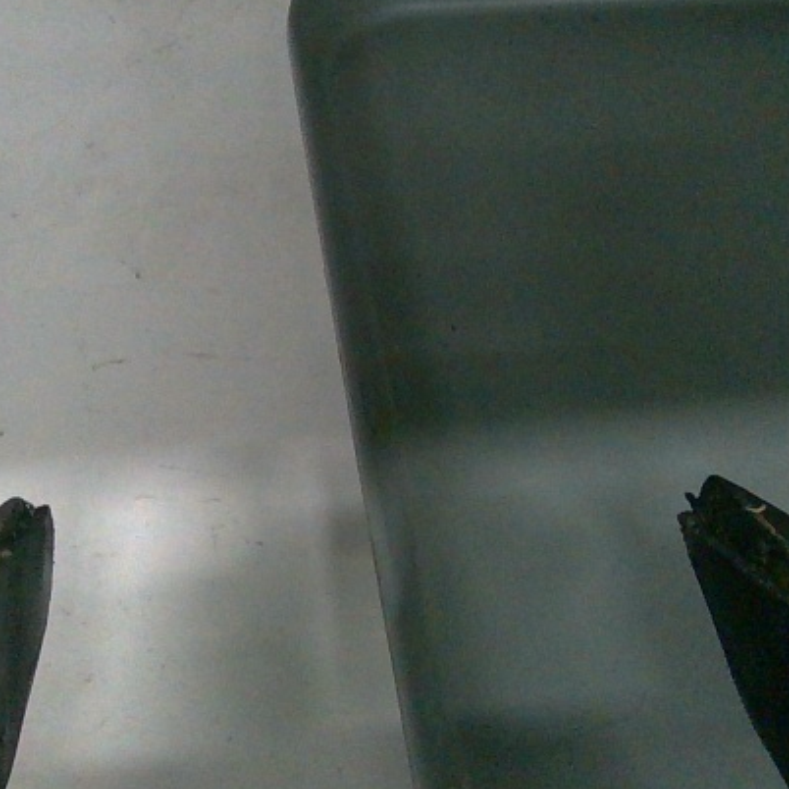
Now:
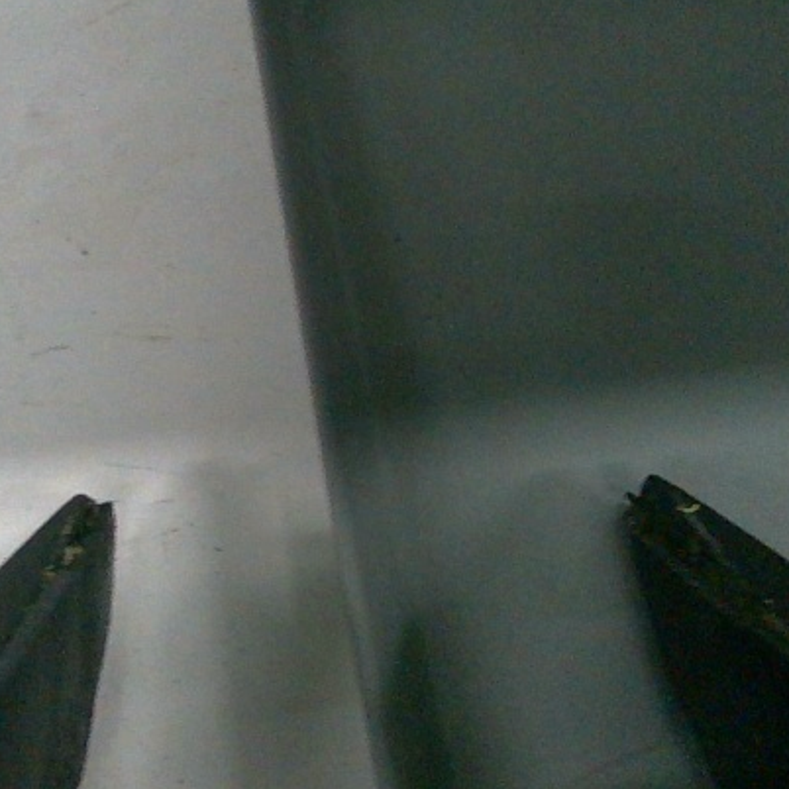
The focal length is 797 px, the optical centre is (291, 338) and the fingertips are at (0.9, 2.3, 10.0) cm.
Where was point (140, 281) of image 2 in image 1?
[191, 304]
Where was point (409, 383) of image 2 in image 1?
[433, 392]
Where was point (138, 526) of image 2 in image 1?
[186, 522]
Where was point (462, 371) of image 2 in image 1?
[481, 383]
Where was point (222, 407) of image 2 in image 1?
[270, 421]
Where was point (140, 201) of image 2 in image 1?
[190, 230]
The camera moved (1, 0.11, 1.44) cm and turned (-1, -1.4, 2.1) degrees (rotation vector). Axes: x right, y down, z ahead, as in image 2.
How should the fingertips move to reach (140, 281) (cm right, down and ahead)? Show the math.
Match in image 1: (191, 304)
Lens distortion: small
Corrected for the turn = (191, 304) rotated by (1, 1.4, -2.1) degrees = (209, 293)
Shift in x = 209 − 140 = 69 px
Pixels from centre = 209 − 291 = -82 px
Depth = (focal length × move right − pixels from centre × move ahead) ÷ shift = (797 × 1 − (-82) × 1.44) ÷ 69 = (797 − (-118.08)) ÷ 69 = 915.08 ÷ 69 = 13.3 cm
Right of the camera = (x − centre x) × depth ÷ focal length = (140 − 291) × 13.3 ÷ 797 = -2.5 cm
Down from the camera = (y − centre y) × depth ÷ focal length = (281 − 338) × 13.3 ÷ 797 = -1.0 cm
Offset = (right, down, depth) − fingertips = (-2.5, -1.0, 13.3) − (0.9, 2.3, 10.0) = (-3.4, -3.3, 3.3) cm
Between the fingers? no
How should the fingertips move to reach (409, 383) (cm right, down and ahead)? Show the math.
Match in image 1: (433, 392)
Lens distortion: small
Corrected for the turn = (433, 392) rotated by (1, 1.4, -2.1) degrees = (455, 373)
Shift in x = 455 − 409 = 46 px
Pixels from centre = 455 − 291 = 164 px
Depth = (focal length × move right − pixels from centre × move ahead) ÷ shift = (797 × 1 − 164 × 1.44) ÷ 46 = (797 − 236.16) ÷ 46 = 560.84 ÷ 46 = 12.2 cm
Right of the camera = (x − centre x) × depth ÷ focal length = (409 − 291) × 12.2 ÷ 797 = 1.8 cm
Down from the camera = (y − centre y) × depth ÷ focal length = (383 − 338) × 12.2 ÷ 797 = 0.7 cm
Offset = (right, down, depth) − fingertips = (1.8, 0.7, 12.2) − (0.9, 2.3, 10.0) = (0.9, -1.6, 2.2) cm
Between the fingers? no
